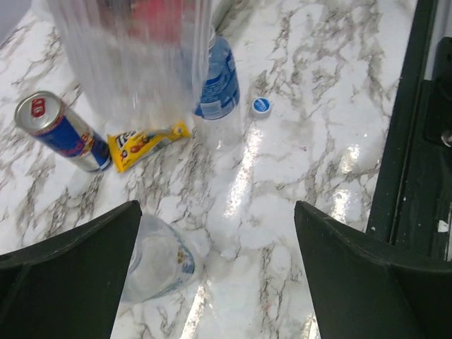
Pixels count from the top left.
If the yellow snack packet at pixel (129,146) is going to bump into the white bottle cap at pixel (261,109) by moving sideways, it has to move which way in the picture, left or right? right
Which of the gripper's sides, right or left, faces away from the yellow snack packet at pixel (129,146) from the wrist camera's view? right
